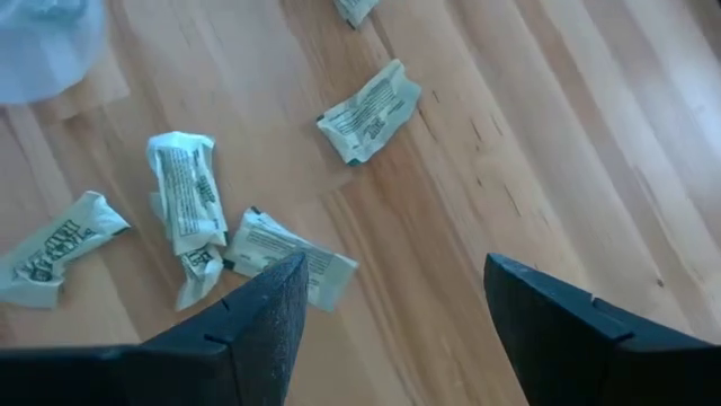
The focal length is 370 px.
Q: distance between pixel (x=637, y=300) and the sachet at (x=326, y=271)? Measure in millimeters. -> Roughly 182 millimeters.
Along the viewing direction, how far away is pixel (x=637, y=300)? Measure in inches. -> Roughly 8.3 inches.
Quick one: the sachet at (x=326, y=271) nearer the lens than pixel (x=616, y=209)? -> Yes.
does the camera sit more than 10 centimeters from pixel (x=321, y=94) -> Yes.
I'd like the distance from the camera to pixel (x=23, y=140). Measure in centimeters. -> Roughly 17.1 centimeters.
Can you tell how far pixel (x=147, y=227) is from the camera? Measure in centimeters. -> Roughly 17.5 centimeters.
